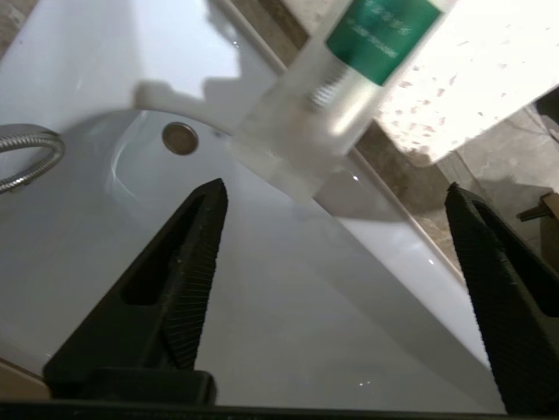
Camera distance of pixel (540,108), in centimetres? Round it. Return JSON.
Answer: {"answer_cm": 89}
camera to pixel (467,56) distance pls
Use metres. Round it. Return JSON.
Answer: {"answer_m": 0.13}
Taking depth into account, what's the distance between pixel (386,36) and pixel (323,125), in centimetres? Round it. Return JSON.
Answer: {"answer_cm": 4}
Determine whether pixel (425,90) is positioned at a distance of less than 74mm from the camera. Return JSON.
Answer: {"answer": false}
